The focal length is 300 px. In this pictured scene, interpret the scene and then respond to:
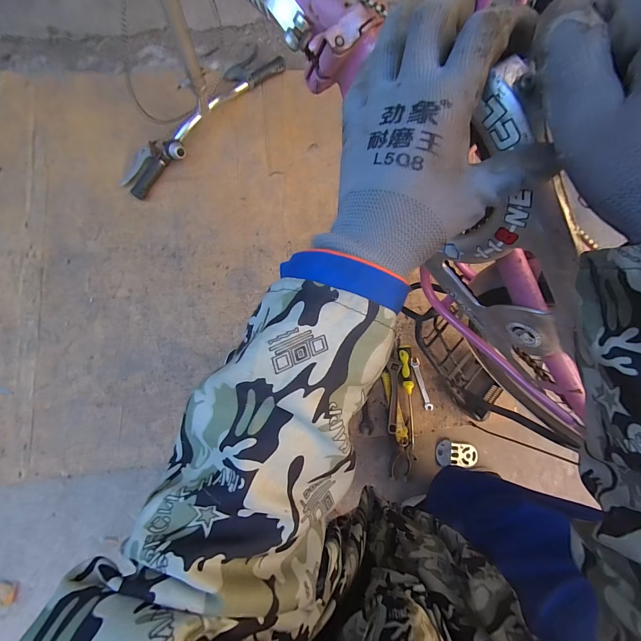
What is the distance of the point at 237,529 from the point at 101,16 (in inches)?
53.51

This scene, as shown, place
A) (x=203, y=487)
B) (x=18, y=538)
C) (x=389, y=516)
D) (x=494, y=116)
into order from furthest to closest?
(x=18, y=538) → (x=389, y=516) → (x=494, y=116) → (x=203, y=487)

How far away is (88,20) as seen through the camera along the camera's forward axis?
2.844 ft

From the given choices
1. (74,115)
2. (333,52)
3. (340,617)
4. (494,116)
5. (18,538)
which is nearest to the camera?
(494,116)

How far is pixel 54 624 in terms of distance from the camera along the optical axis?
0.146m

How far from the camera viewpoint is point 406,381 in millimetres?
743

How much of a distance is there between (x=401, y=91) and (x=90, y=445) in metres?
0.855

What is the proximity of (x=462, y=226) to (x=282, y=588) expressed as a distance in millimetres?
240

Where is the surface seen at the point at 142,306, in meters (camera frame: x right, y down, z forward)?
(-0.431, -0.035, 0.735)

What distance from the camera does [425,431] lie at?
0.765 meters

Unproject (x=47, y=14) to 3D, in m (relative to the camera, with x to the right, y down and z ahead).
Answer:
(-0.738, -0.827, 0.821)

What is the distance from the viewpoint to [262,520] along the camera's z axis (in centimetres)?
16.8

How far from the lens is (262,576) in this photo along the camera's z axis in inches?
6.92

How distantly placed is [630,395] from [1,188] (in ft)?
3.736

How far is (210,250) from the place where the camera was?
0.775 m

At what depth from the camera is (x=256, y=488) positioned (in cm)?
16.1

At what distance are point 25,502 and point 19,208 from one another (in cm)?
66.7

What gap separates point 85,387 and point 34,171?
1.789 feet

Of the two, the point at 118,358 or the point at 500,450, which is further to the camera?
the point at 500,450

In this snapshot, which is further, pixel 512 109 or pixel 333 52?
pixel 333 52

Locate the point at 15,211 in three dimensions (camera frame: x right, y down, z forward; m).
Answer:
(-0.726, -0.258, 0.722)

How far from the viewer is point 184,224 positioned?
760mm

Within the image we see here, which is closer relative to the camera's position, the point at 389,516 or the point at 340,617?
the point at 340,617
